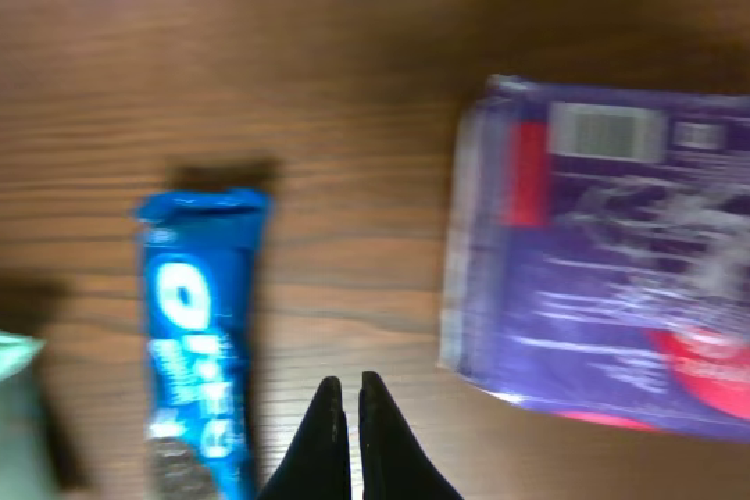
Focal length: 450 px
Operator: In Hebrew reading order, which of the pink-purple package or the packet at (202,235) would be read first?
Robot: The pink-purple package
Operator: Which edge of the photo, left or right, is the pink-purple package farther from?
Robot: Left
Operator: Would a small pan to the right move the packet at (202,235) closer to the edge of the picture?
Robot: Yes
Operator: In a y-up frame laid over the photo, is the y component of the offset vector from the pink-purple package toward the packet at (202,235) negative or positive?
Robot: Positive
